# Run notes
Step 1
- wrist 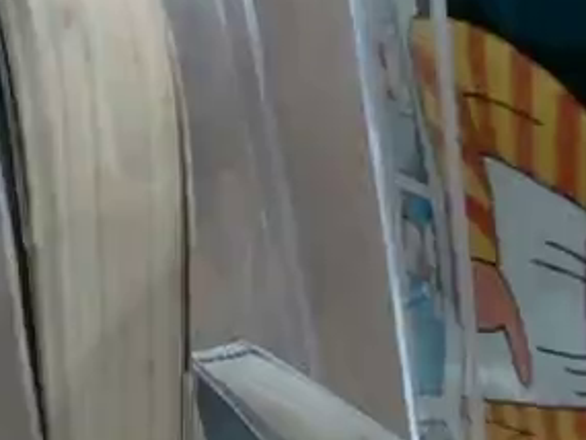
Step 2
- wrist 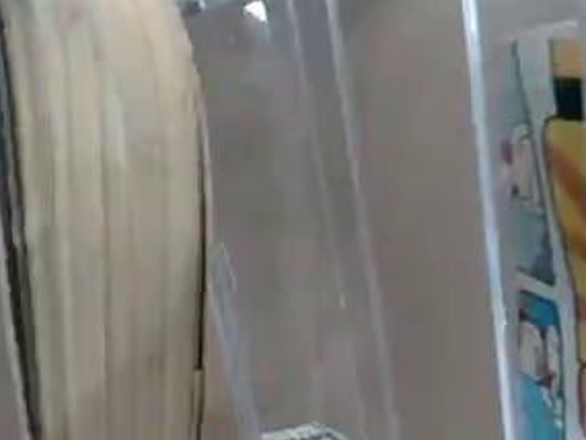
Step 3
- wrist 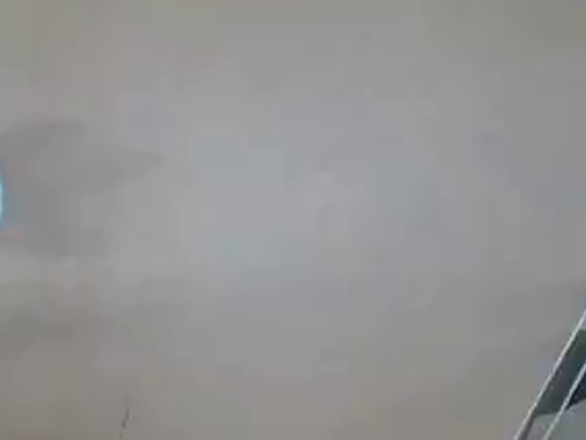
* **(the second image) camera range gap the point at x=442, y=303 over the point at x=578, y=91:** 8 in
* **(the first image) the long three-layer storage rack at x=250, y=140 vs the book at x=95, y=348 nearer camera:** The book
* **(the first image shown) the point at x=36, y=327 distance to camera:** 3 in
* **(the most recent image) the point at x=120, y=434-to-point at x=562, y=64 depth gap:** 3 in
